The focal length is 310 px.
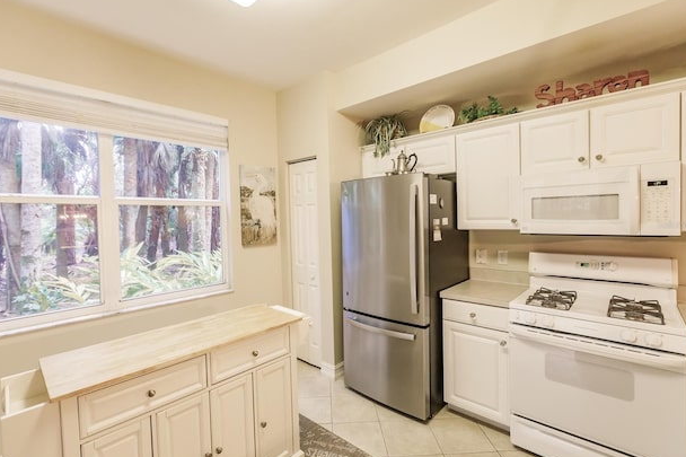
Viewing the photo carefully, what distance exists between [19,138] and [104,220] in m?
0.68

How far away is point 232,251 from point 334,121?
1.55 m

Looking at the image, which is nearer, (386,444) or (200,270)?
(386,444)

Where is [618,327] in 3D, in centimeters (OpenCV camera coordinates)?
(140, 50, 162)

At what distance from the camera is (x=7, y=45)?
179cm

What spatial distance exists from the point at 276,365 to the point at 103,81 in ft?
7.45

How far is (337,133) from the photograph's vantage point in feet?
9.53

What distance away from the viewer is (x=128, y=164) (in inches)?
93.1

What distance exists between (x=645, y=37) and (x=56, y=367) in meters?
3.42

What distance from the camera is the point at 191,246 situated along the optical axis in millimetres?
2761

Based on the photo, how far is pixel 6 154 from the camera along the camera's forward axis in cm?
187

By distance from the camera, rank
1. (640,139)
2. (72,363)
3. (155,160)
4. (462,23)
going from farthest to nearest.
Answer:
1. (155,160)
2. (462,23)
3. (640,139)
4. (72,363)

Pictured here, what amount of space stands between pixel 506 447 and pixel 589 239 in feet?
4.90

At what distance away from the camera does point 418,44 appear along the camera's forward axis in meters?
2.32

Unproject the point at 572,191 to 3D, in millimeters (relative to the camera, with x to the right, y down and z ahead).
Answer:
(1385, -228, 1910)

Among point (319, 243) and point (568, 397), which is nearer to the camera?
point (568, 397)

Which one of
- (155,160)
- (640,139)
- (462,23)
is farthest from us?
(155,160)

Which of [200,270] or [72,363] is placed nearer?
[72,363]

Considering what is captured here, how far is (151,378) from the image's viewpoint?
1296 mm

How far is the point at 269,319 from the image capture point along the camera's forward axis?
1.79 m

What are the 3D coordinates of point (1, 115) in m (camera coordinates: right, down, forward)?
(-2.01, -0.67, 1.78)

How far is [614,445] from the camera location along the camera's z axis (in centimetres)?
167

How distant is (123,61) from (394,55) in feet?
6.70
